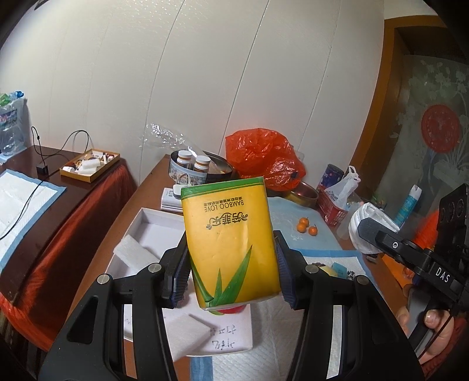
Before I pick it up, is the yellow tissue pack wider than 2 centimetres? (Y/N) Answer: Y.
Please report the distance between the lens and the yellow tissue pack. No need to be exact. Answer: Approximately 10 centimetres.
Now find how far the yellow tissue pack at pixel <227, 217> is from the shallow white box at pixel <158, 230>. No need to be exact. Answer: Approximately 37 centimetres.
